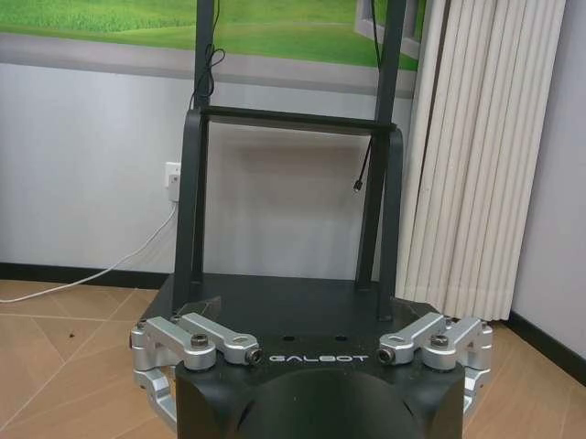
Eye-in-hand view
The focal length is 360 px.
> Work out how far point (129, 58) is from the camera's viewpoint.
42.3 inches.
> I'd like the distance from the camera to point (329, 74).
43.7 inches.
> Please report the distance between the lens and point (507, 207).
41.8 inches.
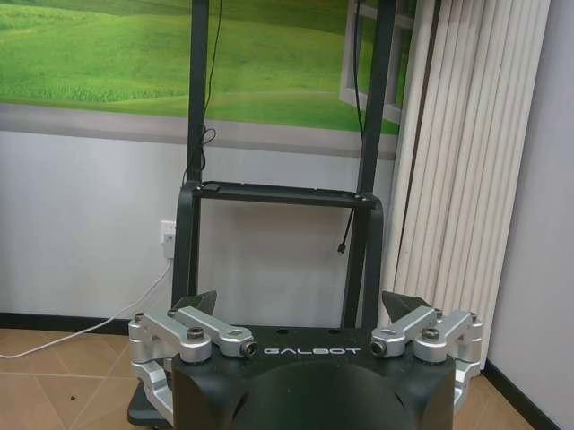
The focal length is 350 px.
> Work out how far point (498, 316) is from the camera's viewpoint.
45.8 inches.
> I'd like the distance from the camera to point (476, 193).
41.7 inches.
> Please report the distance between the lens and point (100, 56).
42.1 inches.
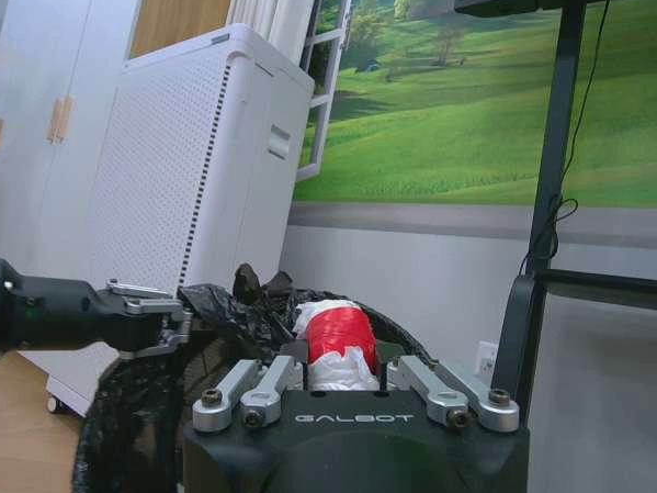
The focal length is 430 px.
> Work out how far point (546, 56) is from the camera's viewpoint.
42.8 inches.
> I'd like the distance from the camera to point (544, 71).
42.6 inches.
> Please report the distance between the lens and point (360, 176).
53.3 inches.
